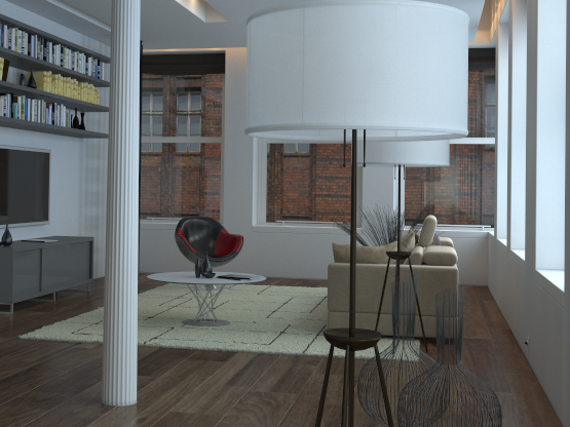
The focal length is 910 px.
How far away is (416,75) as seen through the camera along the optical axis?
2603mm

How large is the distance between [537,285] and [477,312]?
3.13 metres

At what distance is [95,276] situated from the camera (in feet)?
37.2

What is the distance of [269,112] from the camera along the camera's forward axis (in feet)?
8.85

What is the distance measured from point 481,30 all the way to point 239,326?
5740 millimetres

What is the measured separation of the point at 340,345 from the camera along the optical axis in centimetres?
287

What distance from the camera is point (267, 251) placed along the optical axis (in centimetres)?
1197

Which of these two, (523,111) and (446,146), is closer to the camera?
(446,146)

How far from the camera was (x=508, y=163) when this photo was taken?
8384 mm

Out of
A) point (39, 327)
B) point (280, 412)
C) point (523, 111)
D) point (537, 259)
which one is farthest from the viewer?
point (523, 111)

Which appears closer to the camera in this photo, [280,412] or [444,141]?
[280,412]

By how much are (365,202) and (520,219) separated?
147 inches

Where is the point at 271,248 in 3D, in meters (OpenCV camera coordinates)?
(-0.18, 0.46, 11.96)

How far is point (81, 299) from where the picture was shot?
30.6 ft

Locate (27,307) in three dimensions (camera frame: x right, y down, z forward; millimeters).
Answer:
(-2468, 903, 8616)

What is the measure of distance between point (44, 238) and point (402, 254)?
450 centimetres

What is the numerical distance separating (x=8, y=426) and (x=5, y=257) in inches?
154

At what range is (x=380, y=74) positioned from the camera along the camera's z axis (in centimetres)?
257

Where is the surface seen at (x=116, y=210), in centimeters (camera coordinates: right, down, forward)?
(-91, -1, 488)

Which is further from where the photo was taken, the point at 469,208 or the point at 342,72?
the point at 469,208

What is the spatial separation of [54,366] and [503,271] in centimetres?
471

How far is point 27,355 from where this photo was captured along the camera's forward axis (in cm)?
622

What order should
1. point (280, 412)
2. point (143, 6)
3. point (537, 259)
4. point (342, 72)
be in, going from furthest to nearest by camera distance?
point (143, 6), point (537, 259), point (280, 412), point (342, 72)
